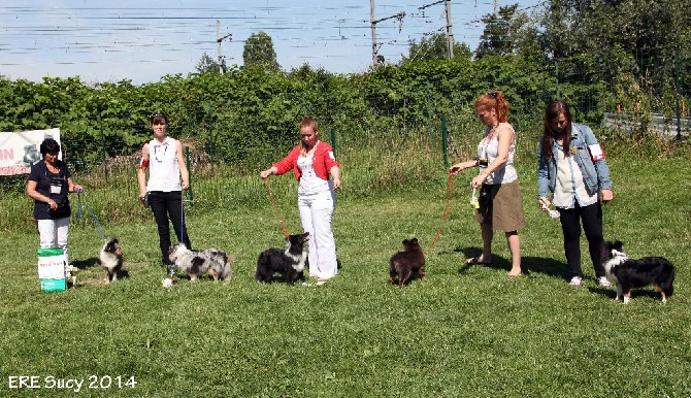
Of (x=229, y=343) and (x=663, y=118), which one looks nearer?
(x=229, y=343)

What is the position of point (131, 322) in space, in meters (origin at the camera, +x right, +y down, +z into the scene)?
(-1.96, 1.13, 6.86)

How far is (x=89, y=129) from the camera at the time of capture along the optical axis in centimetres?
1716

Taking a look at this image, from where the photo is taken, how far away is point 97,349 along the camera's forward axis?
608cm

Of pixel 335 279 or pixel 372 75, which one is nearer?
pixel 335 279

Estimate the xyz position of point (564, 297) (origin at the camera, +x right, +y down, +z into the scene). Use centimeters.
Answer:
(204, 92, 697)

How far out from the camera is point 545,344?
5660mm

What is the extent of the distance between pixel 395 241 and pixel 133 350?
17.2 ft

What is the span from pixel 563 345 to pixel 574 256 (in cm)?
202

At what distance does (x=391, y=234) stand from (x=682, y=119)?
844 centimetres

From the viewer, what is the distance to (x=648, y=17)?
24594mm

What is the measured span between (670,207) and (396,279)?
17.5 feet

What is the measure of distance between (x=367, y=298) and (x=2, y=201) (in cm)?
979

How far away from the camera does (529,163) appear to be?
15930 mm

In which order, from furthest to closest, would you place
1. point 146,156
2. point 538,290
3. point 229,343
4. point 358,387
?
point 146,156
point 538,290
point 229,343
point 358,387

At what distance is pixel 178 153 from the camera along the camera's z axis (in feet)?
29.2

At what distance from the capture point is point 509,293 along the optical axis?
722 centimetres

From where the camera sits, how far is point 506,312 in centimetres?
654

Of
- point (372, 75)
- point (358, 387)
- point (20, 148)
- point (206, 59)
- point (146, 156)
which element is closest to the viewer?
point (358, 387)

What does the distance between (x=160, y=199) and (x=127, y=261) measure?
182 cm

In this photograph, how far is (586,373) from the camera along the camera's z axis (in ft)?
16.7

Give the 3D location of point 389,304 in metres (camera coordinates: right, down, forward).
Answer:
(0.41, 0.99, 6.98)

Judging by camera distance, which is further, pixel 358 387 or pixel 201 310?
pixel 201 310
